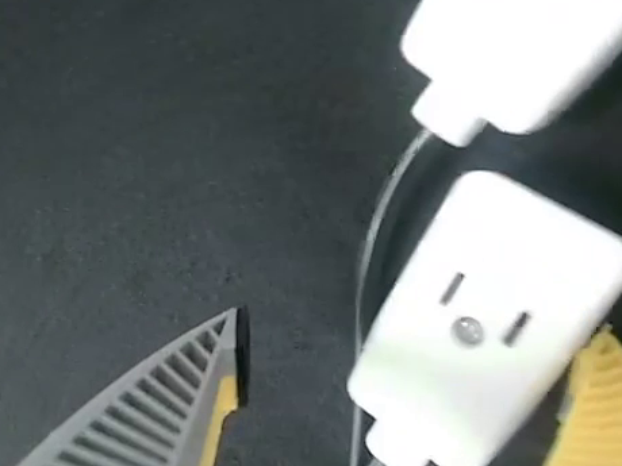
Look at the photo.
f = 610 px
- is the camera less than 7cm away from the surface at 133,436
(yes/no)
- No
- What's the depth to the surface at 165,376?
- 10.4cm
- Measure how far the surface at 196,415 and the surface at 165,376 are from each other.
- 1.0cm
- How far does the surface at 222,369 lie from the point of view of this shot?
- 11.2cm
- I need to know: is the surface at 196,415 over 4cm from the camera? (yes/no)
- Yes
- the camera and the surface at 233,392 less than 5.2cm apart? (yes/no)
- No
